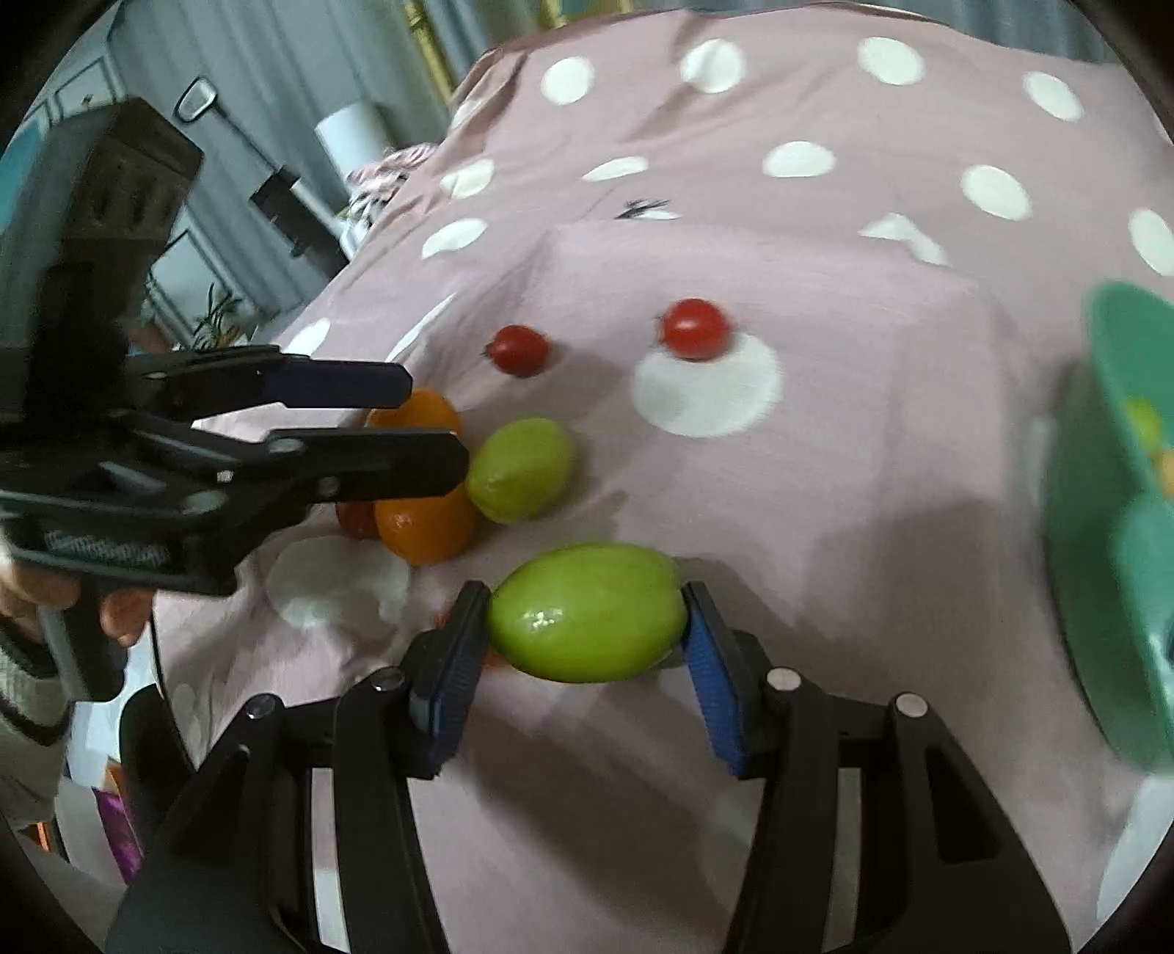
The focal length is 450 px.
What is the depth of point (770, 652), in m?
0.122
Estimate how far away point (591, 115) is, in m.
0.419
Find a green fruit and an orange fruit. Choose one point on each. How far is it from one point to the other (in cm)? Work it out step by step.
Green fruit: at (593, 610), depth ≈ 9.7 cm
Orange fruit: at (425, 531), depth ≈ 16.0 cm
Gap in the image plane ≈ 6.3 cm
Depth gap = 16.0 - 9.7 = 6.3 cm
Straight-line distance = sqrt(gap in the image plane^2 + depth gap^2) = sqrt(6.3^2 + 6.3^2) = 8.9 cm
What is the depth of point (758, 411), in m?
0.180
